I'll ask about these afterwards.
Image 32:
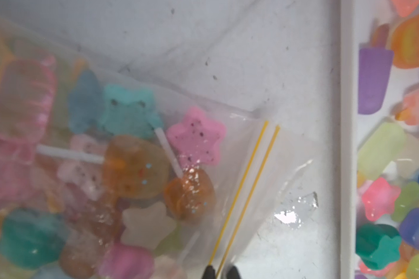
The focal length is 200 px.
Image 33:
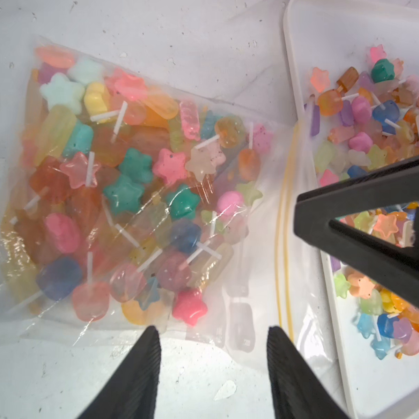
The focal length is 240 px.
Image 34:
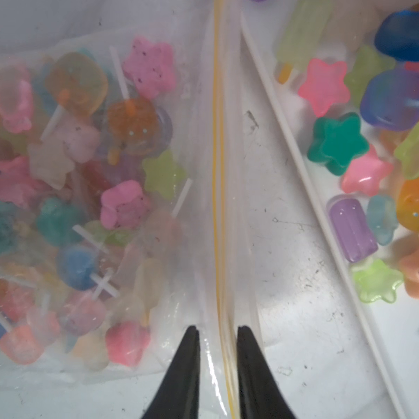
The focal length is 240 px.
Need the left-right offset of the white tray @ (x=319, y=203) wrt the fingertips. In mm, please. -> right by 46
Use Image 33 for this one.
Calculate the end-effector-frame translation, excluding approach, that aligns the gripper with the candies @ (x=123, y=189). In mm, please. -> left by 59, then up by 30
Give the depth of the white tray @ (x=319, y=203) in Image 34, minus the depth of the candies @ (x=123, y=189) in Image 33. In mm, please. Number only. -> -37
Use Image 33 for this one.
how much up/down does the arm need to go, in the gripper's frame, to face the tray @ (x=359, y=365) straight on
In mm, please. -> down by 133
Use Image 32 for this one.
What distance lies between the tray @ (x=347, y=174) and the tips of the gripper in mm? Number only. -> 76
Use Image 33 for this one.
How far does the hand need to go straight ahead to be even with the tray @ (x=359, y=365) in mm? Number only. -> 69
